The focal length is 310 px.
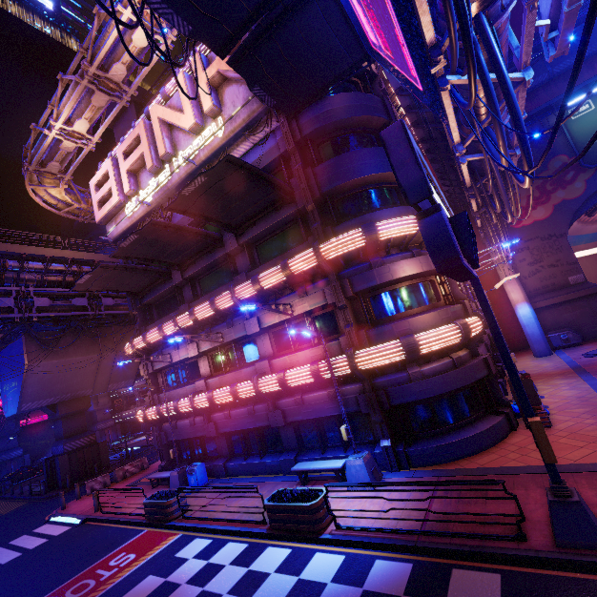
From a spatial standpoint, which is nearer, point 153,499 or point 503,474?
point 503,474

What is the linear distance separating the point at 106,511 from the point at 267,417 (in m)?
10.7

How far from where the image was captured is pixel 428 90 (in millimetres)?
8566

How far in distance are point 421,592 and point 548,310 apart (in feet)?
90.2

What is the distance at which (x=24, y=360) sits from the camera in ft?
83.5

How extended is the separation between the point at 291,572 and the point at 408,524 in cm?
339

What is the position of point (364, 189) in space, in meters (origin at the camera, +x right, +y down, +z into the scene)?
(2.98, -4.91, 13.72)

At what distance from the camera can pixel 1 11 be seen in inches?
2166

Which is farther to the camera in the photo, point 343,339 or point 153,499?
point 153,499

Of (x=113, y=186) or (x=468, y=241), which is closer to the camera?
(x=468, y=241)

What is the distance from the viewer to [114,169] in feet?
67.0

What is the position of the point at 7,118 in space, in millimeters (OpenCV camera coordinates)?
(-59661, -36820, 62691)

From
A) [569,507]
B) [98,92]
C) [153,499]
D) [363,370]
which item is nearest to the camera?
[569,507]

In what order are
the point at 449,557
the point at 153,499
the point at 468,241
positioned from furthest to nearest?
the point at 153,499 → the point at 449,557 → the point at 468,241

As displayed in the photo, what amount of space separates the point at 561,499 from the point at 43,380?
115 ft

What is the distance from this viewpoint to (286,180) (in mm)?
15353

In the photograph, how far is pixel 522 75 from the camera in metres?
8.12

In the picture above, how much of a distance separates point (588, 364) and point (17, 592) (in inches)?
1147

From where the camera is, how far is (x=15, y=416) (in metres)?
45.6

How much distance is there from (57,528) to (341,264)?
2142cm

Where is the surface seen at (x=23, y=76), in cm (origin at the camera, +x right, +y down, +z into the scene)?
(-5104, -4114, 5679)

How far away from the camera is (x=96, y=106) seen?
19494 mm

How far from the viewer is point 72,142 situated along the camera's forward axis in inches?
846
